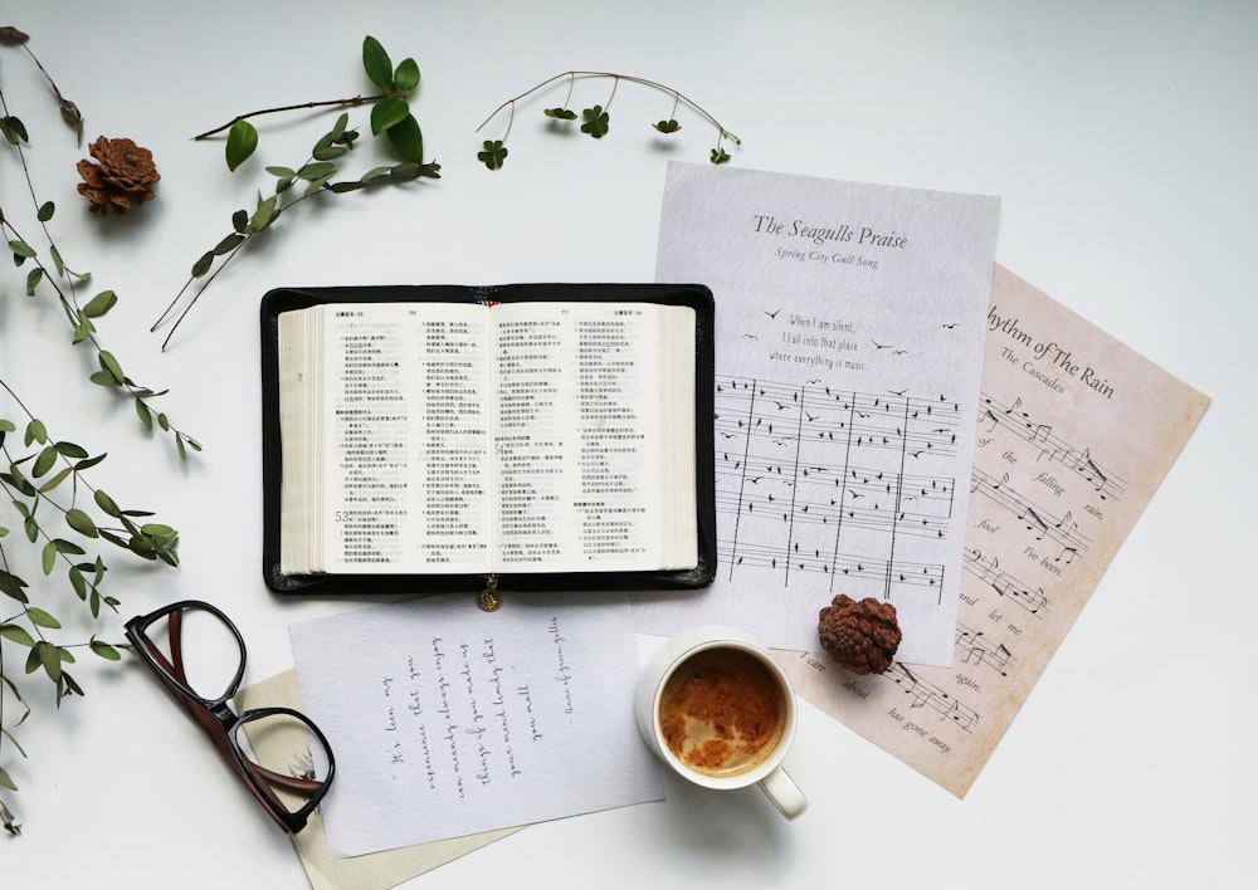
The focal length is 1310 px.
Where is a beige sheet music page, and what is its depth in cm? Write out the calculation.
Location: (1024, 531)
Opposite edges: (911, 764), (1111, 338)
Apparent span = √((1111 − 911)² + (764 − 338)²) = 471 px
Real span ≈ 28.0 cm
Distance = focal length × real span / apparent span = 1310 × 28.0 / 471 = 77.9 cm
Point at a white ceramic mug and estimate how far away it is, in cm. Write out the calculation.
Location: (762, 763)
Opposite edges: (662, 645), (800, 811)
Apparent span = √((800 − 662)² + (811 − 645)²) = 216 px
Real span ≈ 11.7 cm
Distance = focal length × real span / apparent span = 1310 × 11.7 / 216 = 71.0 cm
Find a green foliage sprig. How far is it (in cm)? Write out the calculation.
Location: (313, 166)
Opposite edges: (152, 327), (419, 78)
Apparent span = √((419 − 152)² + (327 − 78)²) = 365 px
Real span ≈ 20.6 cm
Distance = focal length × real span / apparent span = 1310 × 20.6 / 365 = 73.9 cm
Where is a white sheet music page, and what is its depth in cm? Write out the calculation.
Location: (834, 397)
Opposite edges: (815, 646), (823, 179)
Apparent span = √((823 − 815)² + (646 − 179)²) = 467 px
Real span ≈ 27.5 cm
Distance = focal length × real span / apparent span = 1310 × 27.5 / 467 = 77.1 cm
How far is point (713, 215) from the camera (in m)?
0.764
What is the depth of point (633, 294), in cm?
74.6
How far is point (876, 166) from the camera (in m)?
0.772
